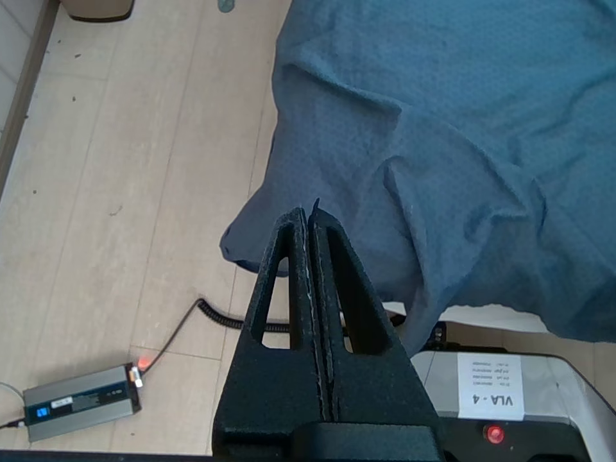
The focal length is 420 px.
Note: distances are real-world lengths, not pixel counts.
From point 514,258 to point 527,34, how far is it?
0.21 meters

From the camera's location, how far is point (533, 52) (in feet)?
1.33

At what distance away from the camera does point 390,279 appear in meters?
0.41

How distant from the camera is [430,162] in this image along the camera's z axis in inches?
14.20

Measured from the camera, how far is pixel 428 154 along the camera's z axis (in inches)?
14.14

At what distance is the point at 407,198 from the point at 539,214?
132mm

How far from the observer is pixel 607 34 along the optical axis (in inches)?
16.43

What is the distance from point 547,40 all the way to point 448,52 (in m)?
0.10

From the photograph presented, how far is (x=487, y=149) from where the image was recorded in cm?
38.2

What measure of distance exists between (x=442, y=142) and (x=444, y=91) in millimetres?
52

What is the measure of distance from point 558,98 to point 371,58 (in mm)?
177

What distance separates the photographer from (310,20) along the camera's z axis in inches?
15.43

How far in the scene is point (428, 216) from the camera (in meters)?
0.37

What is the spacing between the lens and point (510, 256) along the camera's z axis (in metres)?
0.40

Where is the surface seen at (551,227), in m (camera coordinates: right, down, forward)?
(0.219, -0.003, 0.398)

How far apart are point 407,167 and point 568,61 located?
196 millimetres

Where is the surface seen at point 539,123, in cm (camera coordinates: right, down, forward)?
(20.8, -9.7, 39.7)

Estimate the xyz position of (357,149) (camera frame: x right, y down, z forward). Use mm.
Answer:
(42, -71, 364)
